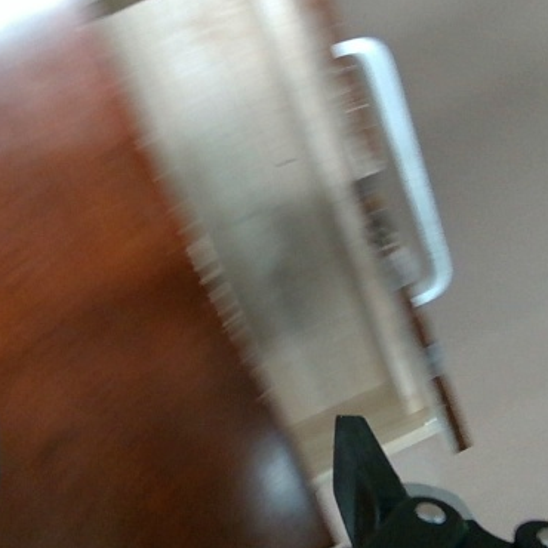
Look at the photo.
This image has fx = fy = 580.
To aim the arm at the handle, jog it 6.3 inches right and 5.0 inches up.
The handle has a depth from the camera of 18.4 inches.
